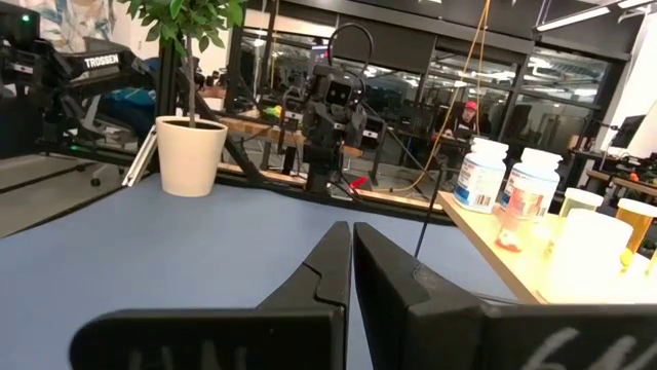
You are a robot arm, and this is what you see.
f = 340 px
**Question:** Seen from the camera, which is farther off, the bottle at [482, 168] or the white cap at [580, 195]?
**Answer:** the bottle

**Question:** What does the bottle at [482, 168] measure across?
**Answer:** 4.8 cm

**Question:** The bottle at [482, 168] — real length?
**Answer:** 8.1 cm

